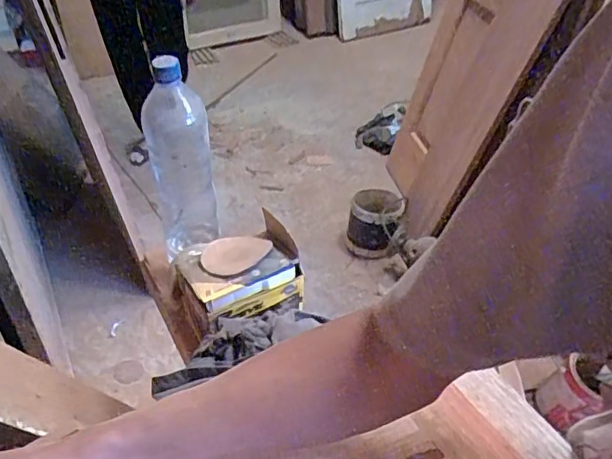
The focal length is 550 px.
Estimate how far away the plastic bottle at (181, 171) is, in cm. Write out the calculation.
Edge pixels: (158, 56), (198, 253)
Real size ≈ 26.4 cm
Apparent size = √((198 − 158)² + (253 − 56)²) = 201 px
Depth = focal length × real size ÷ apparent size = 550 × 26.4 ÷ 201 = 72.2 cm
